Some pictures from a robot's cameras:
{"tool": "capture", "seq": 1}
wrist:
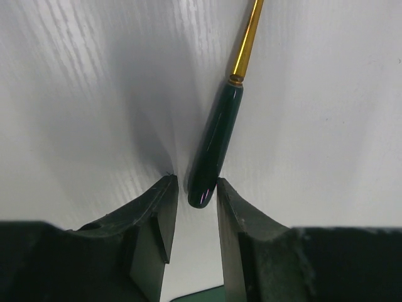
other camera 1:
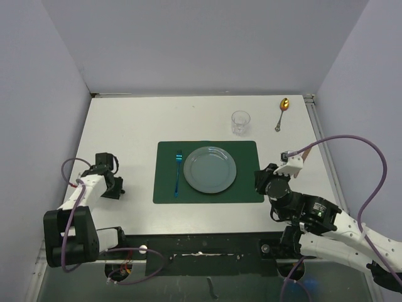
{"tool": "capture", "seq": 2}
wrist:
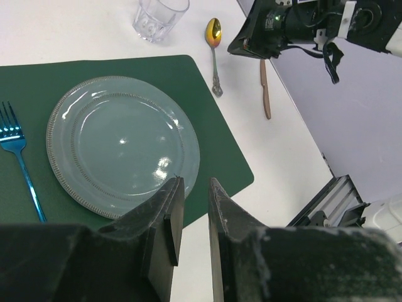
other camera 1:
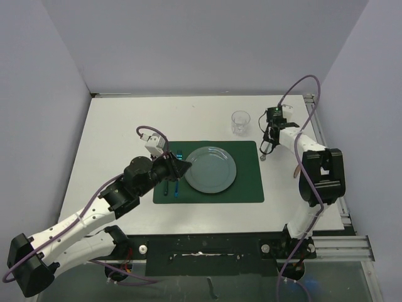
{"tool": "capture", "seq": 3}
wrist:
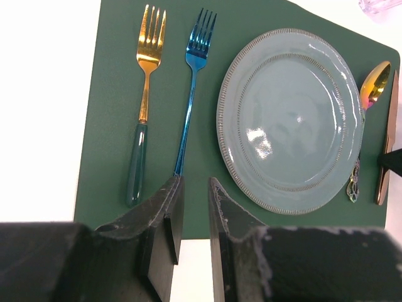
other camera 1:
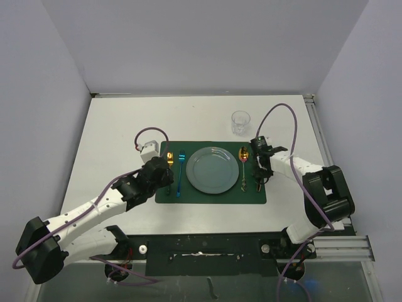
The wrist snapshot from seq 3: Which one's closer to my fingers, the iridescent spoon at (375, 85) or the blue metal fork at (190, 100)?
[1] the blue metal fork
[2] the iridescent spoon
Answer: [1] the blue metal fork
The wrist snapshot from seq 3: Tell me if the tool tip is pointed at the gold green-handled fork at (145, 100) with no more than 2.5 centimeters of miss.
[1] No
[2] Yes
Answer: [1] No
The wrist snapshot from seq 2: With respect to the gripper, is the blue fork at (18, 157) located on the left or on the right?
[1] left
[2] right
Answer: [1] left
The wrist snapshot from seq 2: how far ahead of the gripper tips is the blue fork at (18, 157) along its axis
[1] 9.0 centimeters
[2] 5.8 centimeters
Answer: [1] 9.0 centimeters
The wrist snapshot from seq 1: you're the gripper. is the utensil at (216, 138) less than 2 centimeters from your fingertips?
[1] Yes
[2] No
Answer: [2] No
